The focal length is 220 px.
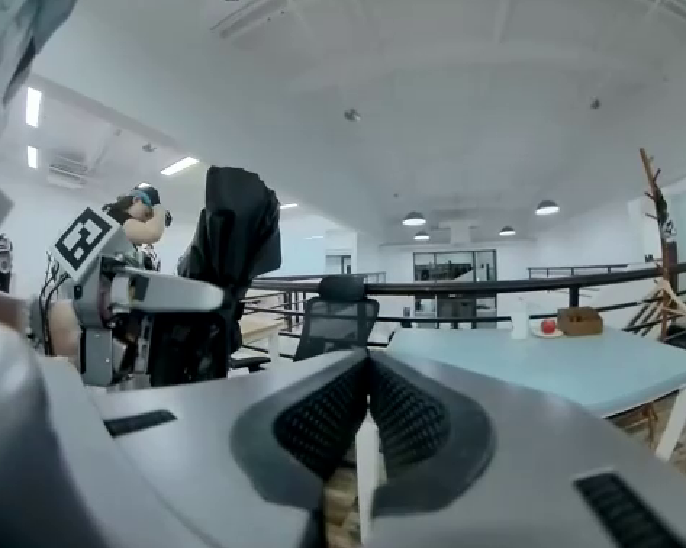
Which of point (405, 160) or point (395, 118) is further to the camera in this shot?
point (405, 160)

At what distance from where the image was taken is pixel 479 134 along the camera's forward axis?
2900 mm

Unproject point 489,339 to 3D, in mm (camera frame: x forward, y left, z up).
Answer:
(919, -698, -346)

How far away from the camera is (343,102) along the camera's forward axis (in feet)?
8.453

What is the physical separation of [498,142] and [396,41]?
2753mm

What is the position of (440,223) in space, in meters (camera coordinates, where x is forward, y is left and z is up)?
(6.636, -3.221, 1.622)

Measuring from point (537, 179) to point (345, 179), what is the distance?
4785 mm

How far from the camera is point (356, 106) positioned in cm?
265.3

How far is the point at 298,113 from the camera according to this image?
2.652 meters

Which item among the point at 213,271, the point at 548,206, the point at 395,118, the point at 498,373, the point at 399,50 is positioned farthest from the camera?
the point at 548,206

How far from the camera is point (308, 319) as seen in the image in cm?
144.0

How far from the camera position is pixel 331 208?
13.362 feet

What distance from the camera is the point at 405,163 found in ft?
13.038

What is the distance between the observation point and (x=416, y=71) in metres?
1.969

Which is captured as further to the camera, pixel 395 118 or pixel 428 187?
pixel 428 187

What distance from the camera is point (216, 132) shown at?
1.848m

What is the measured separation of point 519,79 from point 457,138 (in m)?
1.499

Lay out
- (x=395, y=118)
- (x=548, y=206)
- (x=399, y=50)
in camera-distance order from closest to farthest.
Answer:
1. (x=399, y=50)
2. (x=395, y=118)
3. (x=548, y=206)

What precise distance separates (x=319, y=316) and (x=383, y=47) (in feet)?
9.686

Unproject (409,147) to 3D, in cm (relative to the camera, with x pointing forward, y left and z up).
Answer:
(348.6, -120.7, 235.2)

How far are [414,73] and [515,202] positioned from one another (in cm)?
530.4

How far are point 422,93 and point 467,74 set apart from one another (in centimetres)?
68.8

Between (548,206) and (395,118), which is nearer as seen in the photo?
(395,118)
